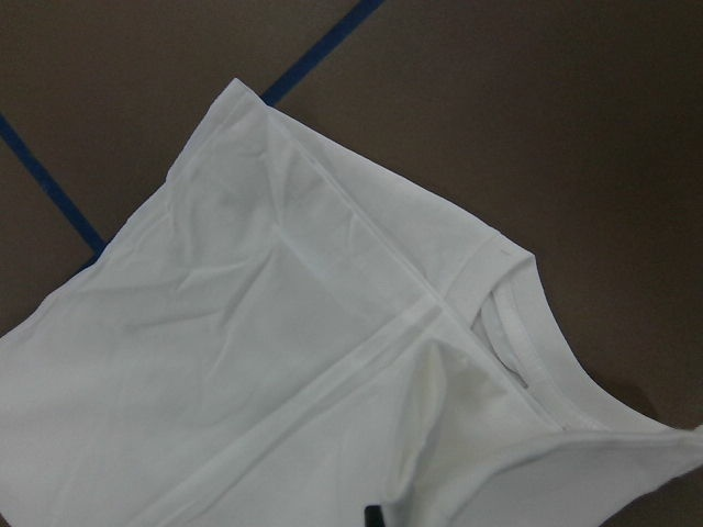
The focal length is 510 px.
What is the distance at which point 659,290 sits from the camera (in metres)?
0.28

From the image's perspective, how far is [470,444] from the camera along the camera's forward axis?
272 millimetres

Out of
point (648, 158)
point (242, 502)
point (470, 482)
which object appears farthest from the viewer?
point (242, 502)

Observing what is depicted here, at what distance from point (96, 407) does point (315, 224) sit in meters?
0.18

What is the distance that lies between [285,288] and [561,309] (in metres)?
0.16

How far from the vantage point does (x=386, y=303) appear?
0.975ft

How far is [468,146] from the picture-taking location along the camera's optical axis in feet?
0.95

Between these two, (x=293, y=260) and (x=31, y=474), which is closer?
(x=293, y=260)

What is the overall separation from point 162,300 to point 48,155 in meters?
0.12

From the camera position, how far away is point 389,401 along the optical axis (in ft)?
0.98

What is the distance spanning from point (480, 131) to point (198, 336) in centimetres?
20.9

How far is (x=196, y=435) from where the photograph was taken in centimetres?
31.6

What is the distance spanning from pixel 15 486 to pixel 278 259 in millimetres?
232

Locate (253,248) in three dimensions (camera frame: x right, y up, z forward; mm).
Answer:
(-61, 8, 308)

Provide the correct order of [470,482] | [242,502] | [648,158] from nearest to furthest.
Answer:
[470,482], [648,158], [242,502]

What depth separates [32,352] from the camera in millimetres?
329

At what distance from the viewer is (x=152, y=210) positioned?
31.7 cm

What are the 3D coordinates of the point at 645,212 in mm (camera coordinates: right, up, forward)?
(160, 27, 278)

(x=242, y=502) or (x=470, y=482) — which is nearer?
(x=470, y=482)

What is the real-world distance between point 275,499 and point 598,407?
0.20m

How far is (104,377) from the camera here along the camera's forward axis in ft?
1.06

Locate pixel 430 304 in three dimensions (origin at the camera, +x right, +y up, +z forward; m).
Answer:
(0.045, -0.025, 0.294)

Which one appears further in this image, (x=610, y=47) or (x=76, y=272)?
(x=76, y=272)
